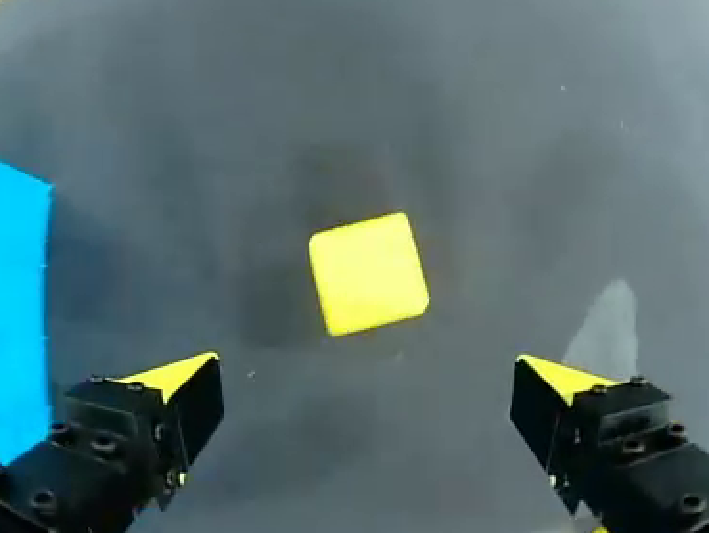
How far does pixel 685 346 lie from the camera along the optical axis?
0.473 feet

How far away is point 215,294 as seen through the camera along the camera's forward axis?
150 millimetres

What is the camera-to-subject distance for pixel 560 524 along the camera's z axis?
0.458ft

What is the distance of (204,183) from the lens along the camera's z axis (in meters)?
0.154

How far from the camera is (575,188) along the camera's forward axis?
151 millimetres

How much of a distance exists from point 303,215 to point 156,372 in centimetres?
8.2

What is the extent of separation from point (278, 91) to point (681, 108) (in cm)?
21.1

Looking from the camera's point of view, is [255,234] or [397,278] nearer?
[397,278]

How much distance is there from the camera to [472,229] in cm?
15.1

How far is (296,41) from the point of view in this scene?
0.518 ft

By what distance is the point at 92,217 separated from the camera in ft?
0.502

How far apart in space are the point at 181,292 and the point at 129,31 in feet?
0.459

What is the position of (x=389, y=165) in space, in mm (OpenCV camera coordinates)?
(14, -39, 153)

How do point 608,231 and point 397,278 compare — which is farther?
point 608,231

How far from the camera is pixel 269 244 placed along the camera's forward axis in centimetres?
15.2

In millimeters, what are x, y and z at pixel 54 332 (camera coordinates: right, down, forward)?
(-139, 36, 149)

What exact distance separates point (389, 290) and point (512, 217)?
6.5cm

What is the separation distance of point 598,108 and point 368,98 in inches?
4.31

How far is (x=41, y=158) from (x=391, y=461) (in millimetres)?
216

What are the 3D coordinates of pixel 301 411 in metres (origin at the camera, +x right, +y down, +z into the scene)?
(-0.020, 0.056, 0.146)
